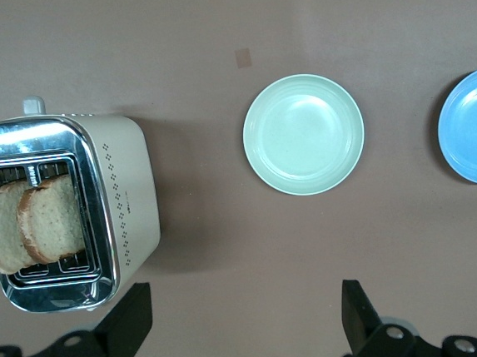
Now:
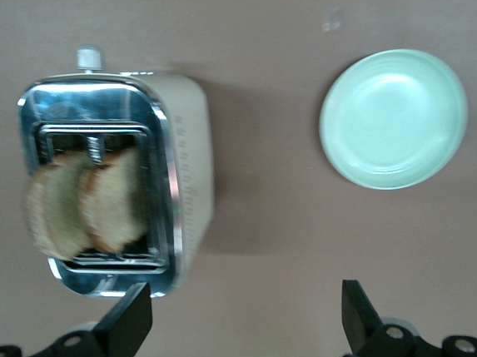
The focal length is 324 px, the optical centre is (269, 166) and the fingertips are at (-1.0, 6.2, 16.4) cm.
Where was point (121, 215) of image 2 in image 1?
[57, 230]
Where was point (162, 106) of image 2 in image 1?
[87, 135]
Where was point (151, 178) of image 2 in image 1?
[81, 196]
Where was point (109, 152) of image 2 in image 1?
[46, 178]
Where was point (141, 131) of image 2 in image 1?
[72, 158]
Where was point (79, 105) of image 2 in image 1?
[19, 141]
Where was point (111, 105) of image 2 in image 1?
[44, 138]
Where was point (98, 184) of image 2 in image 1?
[33, 202]
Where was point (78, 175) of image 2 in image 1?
[21, 200]
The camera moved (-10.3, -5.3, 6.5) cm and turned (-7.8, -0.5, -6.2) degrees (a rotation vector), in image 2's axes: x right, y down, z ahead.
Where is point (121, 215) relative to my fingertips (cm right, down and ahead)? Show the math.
Same point in image 1: (57, 230)
Lens distortion: small
Without the rotation = (57, 230) rotated by (7.8, 0.5, 6.2) degrees = (60, 162)
Parallax in x = 60 − 121 = -61 px
Pixels from centre = 60 − 269 = -209 px
Depth = (focal length × move right − pixels from centre × move ahead) / parallax = (324 × (-10.3) − (-209) × 6.5) / (-61) = (-3337.2 − (-1358.5)) / (-61) = -1978.7 / (-61) = 32.4 cm
Right of the camera = (x − centre x) × depth / focal length = (121 − 269) × 32.4 / 324 = -14.8 cm
Down from the camera = (y − centre y) × depth / focal length = (215 − 166) × 32.4 / 324 = 4.9 cm
Offset = (right, down, depth) − fingertips = (-14.8, 4.9, 32.4) − (-1.0, 6.2, 16.4) = (-13.8, -1.3, 16.0) cm
Between the fingers? no
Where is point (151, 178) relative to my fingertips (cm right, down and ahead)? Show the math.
Same point in image 1: (81, 196)
Lens distortion: small
Without the rotation = (81, 196) rotated by (7.8, 0.5, 6.2) degrees = (85, 132)
Parallax in x = 85 − 151 = -66 px
Pixels from centre = 85 − 269 = -184 px
Depth = (focal length × move right − pixels from centre × move ahead) / parallax = (324 × (-10.3) − (-184) × 6.5) / (-66) = (-3337.2 − (-1196)) / (-66) = -2141.2 / (-66) = 32.4 cm
Right of the camera = (x − centre x) × depth / focal length = (151 − 269) × 32.4 / 324 = -11.8 cm
Down from the camera = (y − centre y) × depth / focal length = (178 − 166) × 32.4 / 324 = 1.2 cm
Offset = (right, down, depth) − fingertips = (-11.8, 1.2, 32.4) − (-1.0, 6.2, 16.4) = (-10.8, -5.0, 16.0) cm
Between the fingers? no
